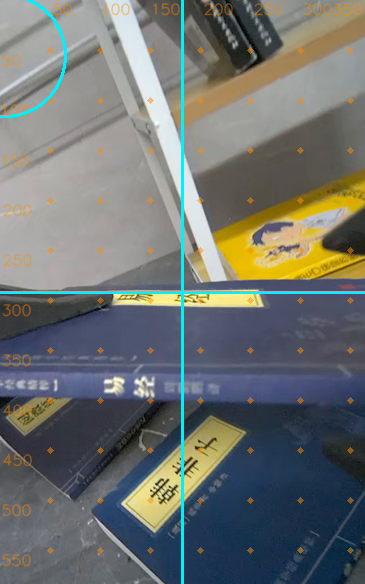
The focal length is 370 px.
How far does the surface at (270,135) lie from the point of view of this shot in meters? About 0.616 m from the camera.
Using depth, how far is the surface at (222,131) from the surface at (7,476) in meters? Somewhere around 0.540 m.
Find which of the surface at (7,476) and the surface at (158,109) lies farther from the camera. The surface at (7,476) lies farther out.
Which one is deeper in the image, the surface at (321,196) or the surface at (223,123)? The surface at (223,123) is further.
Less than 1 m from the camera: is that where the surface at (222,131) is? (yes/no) yes
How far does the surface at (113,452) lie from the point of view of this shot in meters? That's 0.293 m.
